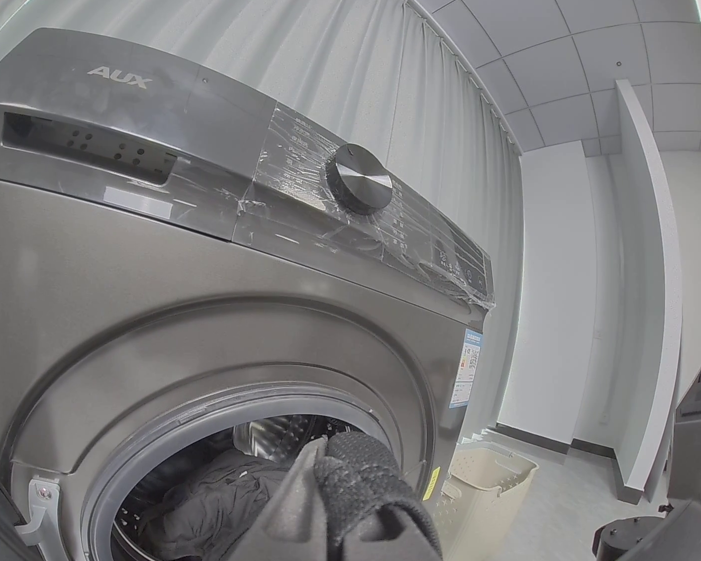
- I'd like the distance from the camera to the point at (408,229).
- Roughly 24.9 cm
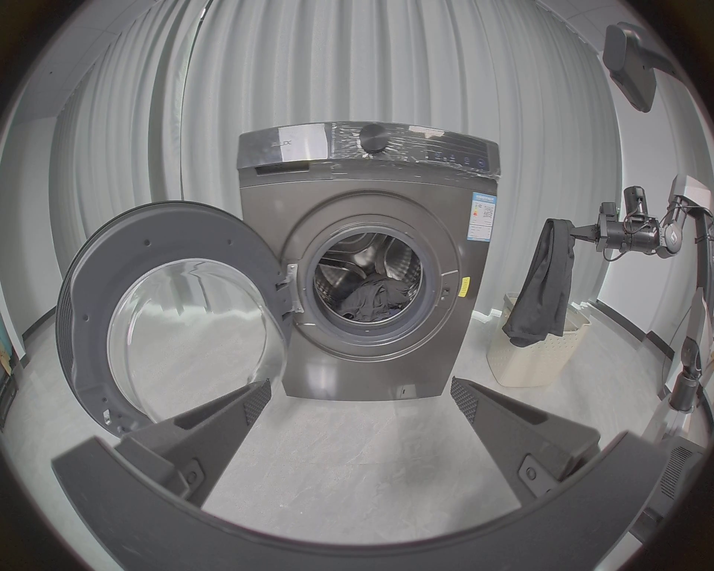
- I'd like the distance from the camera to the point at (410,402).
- Roughly 64.5 cm
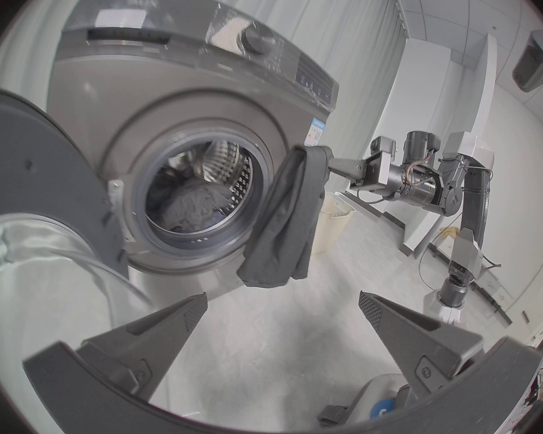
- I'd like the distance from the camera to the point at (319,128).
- Roughly 41.5 cm
